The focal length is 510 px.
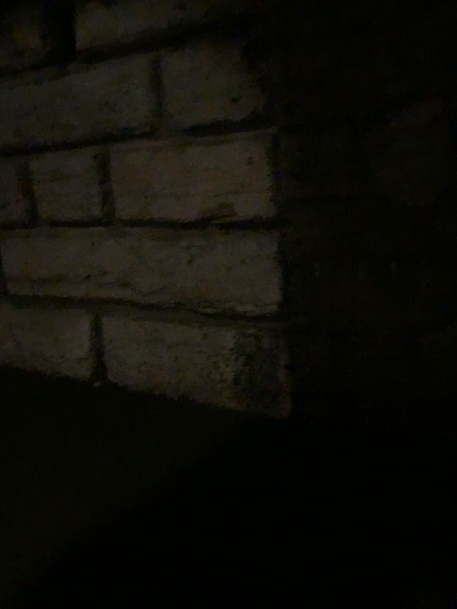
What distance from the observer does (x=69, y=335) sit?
322cm

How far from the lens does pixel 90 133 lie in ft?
9.11

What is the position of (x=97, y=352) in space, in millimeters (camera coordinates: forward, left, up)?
(3127, 802, -335)

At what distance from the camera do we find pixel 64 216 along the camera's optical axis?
9.84 ft

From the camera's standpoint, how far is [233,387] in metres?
2.68

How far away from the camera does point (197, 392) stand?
9.15 ft

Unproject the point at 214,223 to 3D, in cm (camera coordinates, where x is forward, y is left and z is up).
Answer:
(252, 7, 37)

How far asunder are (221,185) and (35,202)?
133 centimetres

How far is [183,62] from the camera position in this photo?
2385mm

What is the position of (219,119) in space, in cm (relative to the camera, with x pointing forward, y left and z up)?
(238, 4, 84)

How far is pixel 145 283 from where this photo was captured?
284 cm

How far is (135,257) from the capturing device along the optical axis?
2.82 meters

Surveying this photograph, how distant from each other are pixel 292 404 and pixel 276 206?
39.6 inches

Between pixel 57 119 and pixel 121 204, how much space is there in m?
0.63

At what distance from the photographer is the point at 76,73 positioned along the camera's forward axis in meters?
2.75
